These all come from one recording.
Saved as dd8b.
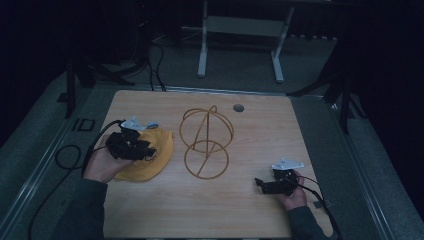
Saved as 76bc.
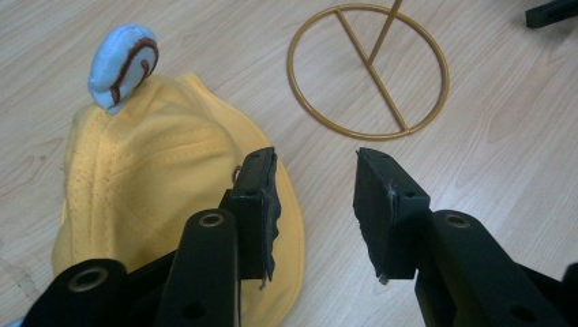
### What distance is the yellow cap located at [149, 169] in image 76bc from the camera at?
Around 13.3 cm.

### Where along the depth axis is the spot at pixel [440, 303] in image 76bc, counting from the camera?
Depth: 6.5 cm.

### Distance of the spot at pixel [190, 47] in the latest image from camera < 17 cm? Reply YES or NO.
NO

